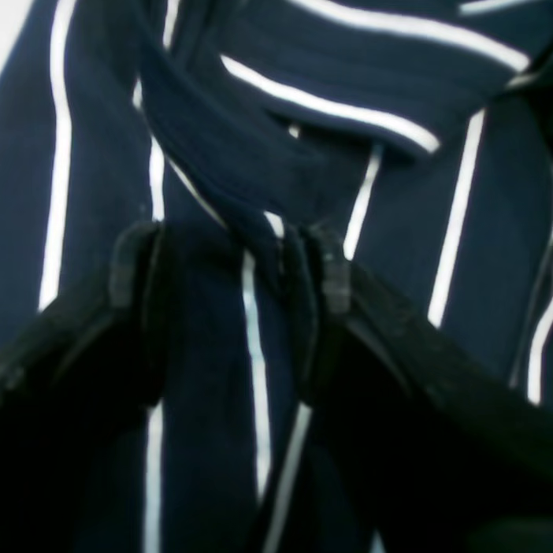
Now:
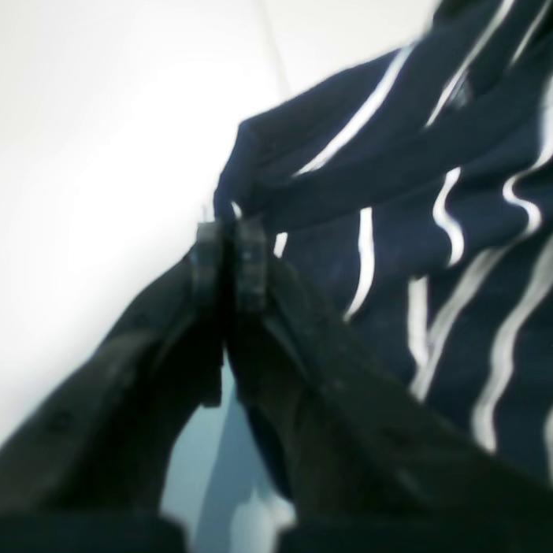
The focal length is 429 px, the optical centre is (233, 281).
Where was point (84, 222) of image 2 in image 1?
out of view
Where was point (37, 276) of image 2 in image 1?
out of view
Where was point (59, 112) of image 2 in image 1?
out of view
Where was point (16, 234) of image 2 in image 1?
out of view
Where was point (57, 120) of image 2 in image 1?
out of view
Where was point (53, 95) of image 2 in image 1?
out of view
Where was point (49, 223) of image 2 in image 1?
out of view
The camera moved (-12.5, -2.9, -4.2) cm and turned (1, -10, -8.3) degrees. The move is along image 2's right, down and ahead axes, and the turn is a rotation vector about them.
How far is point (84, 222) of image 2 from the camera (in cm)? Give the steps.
Same point in image 1: out of view, so can't triangulate
Depth by eye ≈ 21.1 cm
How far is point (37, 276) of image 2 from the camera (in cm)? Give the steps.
Same point in image 1: out of view, so can't triangulate
Depth by eye ≈ 20.8 cm
